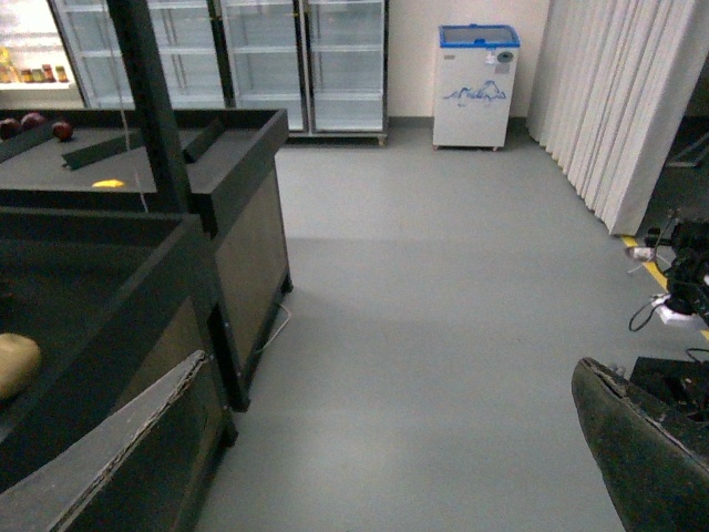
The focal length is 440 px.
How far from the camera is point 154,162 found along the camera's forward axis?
891mm

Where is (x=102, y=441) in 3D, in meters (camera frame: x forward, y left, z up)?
(0.071, 0.041, -0.028)

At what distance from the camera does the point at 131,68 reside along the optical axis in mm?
815

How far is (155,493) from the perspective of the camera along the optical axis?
0.256 ft

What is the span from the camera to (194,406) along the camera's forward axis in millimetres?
90

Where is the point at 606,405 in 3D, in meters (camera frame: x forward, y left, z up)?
(0.086, -0.050, -0.026)

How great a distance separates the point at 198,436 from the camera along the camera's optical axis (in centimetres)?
9.4

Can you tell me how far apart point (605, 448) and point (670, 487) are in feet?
0.050

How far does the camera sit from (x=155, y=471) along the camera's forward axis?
0.254 ft

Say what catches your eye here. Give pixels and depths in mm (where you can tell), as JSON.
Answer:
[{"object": "black post", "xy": [150, 100], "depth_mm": 835}, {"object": "freezer", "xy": [475, 84]}]

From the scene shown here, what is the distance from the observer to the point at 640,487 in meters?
0.079

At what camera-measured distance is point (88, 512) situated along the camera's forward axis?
0.202 ft
